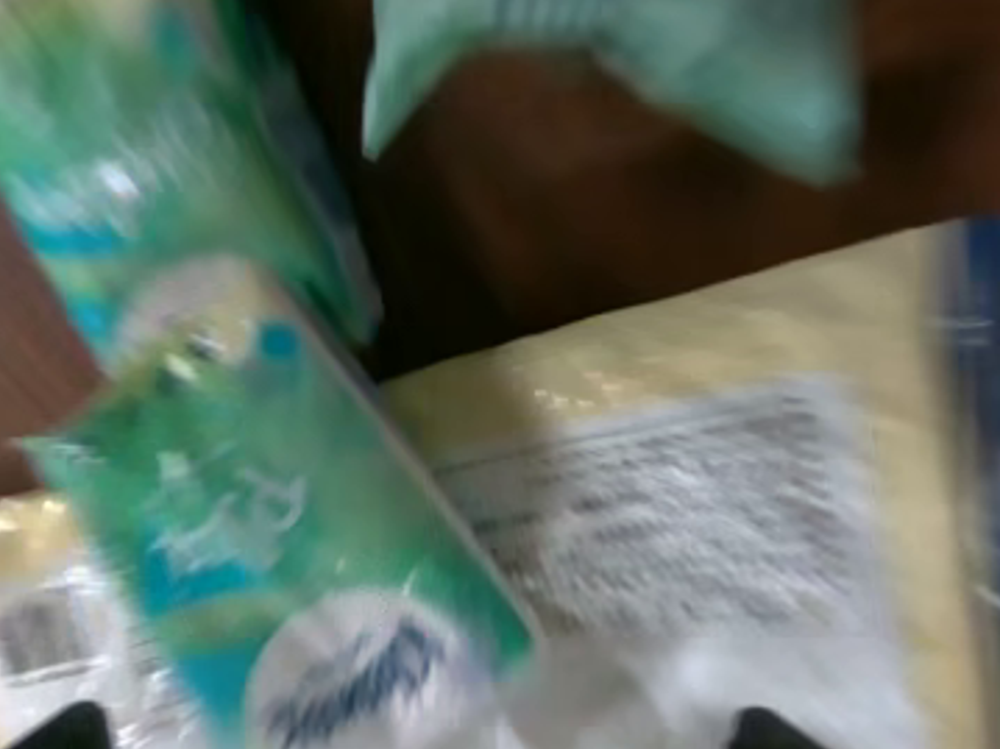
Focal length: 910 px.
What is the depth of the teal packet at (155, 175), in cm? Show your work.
Real size ≈ 5.2 cm
Endpoints: (32, 245), (299, 95)
Size in the image = √((299 − 32)² + (245 − 95)²) = 306 px
Depth = focal length × real size / size in the image = 910 × 5.2 / 306 = 15.5 cm
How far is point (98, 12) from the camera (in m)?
0.139
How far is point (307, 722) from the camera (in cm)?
14.9
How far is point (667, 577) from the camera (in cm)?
14.6
